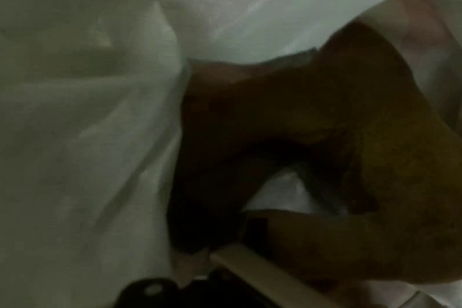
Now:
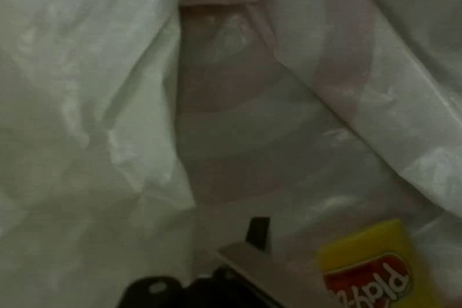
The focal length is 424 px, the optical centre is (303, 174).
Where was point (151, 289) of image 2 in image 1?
on the gripper
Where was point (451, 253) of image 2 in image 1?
[436, 296]
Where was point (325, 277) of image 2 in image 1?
out of view
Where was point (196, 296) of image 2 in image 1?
on the gripper
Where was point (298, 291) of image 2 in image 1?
on the gripper
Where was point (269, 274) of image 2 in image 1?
on the gripper
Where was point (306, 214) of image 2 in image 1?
hidden
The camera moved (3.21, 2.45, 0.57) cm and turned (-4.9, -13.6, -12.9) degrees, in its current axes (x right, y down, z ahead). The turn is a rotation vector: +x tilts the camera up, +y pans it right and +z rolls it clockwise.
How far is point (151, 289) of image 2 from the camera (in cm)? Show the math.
Match in image 1: it moves with the camera, so can't triangulate
Depth by eye ≈ 10.2 cm
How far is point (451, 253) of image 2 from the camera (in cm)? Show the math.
Match in image 1: (436, 296)
Lens distortion: small
Without the rotation = (436, 296) rotated by (4.9, 13.6, 12.9) degrees = (521, 308)
Parallax in x = 521 - 451 = 70 px
Pixels from centre = 521 - 303 = 218 px
Depth = (focal length · move right - pixels from centre · move ahead) / parallax = (424 · 3.21 - 218 · 0.57) / 70 = (1361.04 - 124.26) / 70 = 1236.78 / 70 = 17.7 cm
